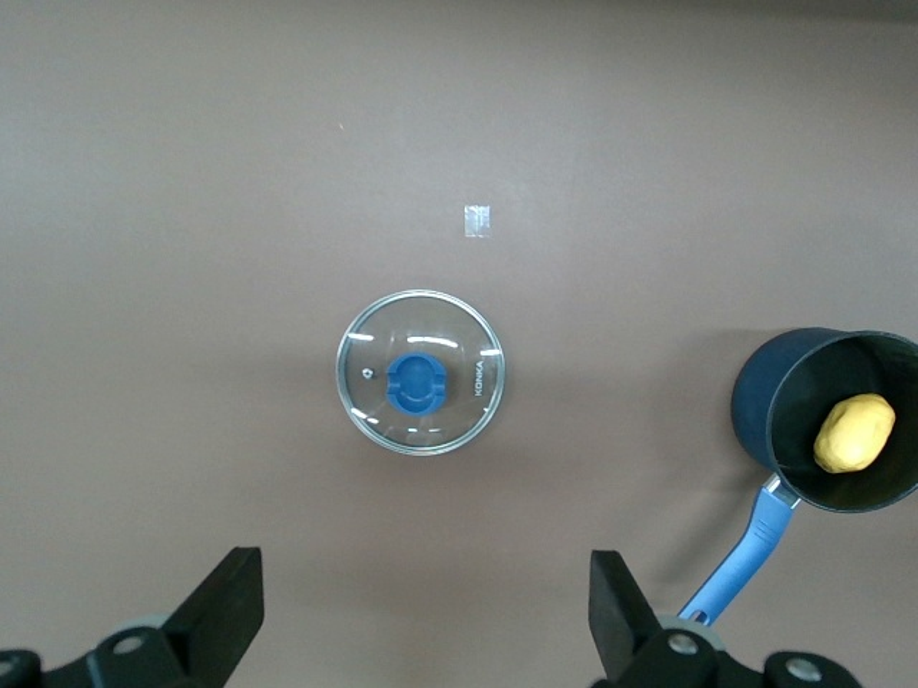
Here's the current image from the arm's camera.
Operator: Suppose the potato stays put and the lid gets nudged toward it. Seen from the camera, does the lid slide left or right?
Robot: right
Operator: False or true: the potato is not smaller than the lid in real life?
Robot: false
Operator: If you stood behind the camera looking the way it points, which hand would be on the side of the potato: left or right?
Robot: right
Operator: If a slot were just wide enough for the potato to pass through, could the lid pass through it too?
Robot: no
